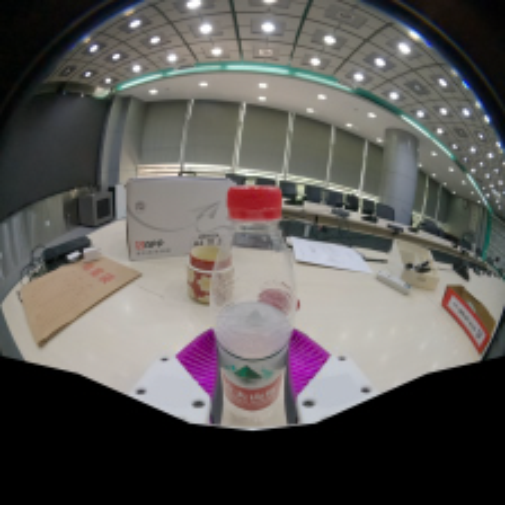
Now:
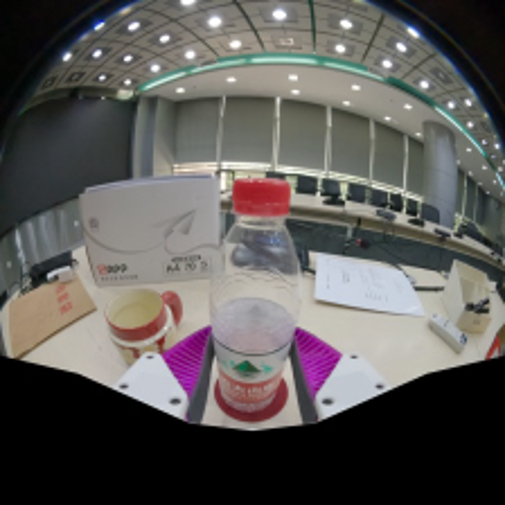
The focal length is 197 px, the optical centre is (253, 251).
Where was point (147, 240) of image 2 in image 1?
[183, 221]
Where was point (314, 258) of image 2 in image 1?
[290, 240]
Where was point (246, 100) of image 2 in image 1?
[213, 103]
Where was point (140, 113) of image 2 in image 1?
[113, 112]
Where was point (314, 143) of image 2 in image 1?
[274, 147]
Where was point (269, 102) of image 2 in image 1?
[234, 107]
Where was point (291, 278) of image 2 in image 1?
moved
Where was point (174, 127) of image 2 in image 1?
[142, 127]
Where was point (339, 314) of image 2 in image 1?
[313, 268]
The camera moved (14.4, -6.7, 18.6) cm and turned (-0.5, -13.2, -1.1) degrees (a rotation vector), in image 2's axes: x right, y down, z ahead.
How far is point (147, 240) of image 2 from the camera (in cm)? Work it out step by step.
In image 1: (183, 221)
Lens distortion: too large to triangulate
Depth: about 35.2 cm
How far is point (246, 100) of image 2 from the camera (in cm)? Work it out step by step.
In image 1: (213, 103)
Lens distortion: too large to triangulate
Depth: about 389.5 cm
